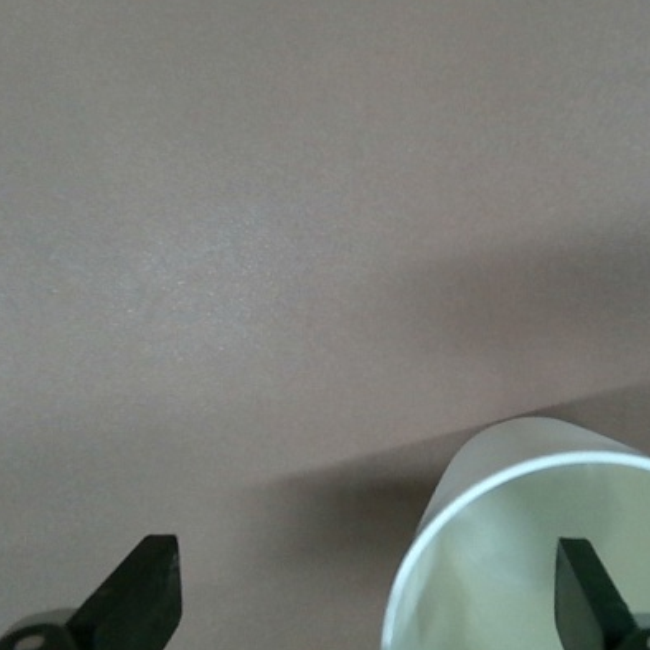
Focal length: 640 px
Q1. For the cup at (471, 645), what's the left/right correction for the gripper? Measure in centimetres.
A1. Estimate: 2.7 cm to the right.

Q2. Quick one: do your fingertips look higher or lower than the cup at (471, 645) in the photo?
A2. The fingertips are higher in the photo.

